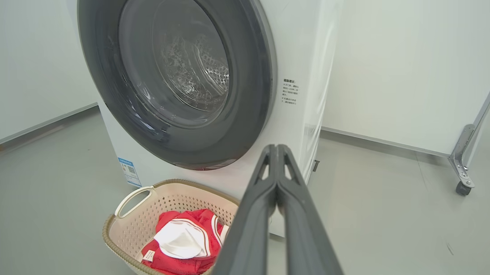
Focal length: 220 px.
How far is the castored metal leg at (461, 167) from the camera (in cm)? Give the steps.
Real span: about 23.9 cm
Opposite edges: (461, 194), (462, 132)
Apparent span = sqrt((462 - 461)^2 + (194 - 132)^2) = 62 px
Depth = focal length * real span / apparent span = 220 * 23.9 / 62 = 84.8 cm
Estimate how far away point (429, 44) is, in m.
0.728
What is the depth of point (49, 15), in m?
0.878
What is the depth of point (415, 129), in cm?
89.9
